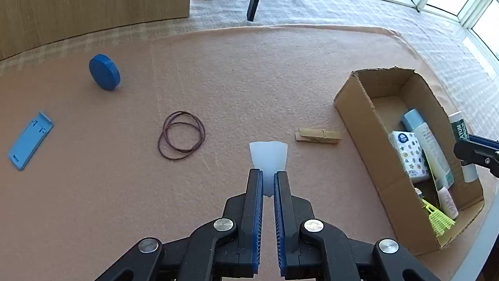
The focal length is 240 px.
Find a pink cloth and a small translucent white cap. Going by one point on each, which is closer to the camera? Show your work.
Pink cloth: pixel (107, 218), depth ≈ 18.7 cm
Small translucent white cap: pixel (268, 153), depth ≈ 12.8 cm
Comparison: 12.8 < 18.7
Closer to the camera: small translucent white cap
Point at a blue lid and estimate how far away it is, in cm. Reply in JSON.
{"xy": [104, 72], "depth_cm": 24.3}
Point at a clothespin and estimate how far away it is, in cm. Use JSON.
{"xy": [317, 136], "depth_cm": 29.8}
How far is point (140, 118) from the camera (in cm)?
26.0
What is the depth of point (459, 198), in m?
0.291
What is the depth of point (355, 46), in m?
0.473
